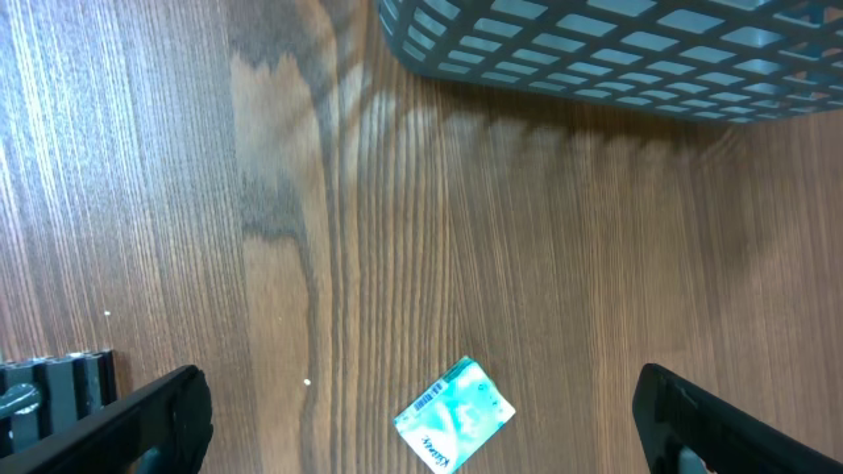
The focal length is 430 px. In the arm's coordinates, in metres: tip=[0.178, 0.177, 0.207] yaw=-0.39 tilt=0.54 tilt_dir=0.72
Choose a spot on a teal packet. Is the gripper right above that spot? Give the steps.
Teal packet: pixel (461, 410)
Where the gripper would land: (341, 290)
Error right in the picture ≈ 0.085 m
Error up in the picture ≈ -0.085 m
Picture right, in the arm's axes = (cos(yaw), sin(yaw)) = (cos(-0.39), sin(-0.39)) = (0.925, -0.380)
Picture up, in the arm's axes = (-sin(yaw), cos(yaw)) = (0.380, 0.925)
Move = error right × picture right + error up × picture up = 0.085 × (0.925, -0.380) + (-0.085) × (0.380, 0.925) = (0.046, -0.111) m
New position = tip + move = (0.178, 0.177) + (0.046, -0.111) = (0.224, 0.066) m
Distance to move = √(0.046² + (-0.111)²) = 0.120 m
Lined up (within 0.02 m)? 0.120 ≥ 0.02, so no
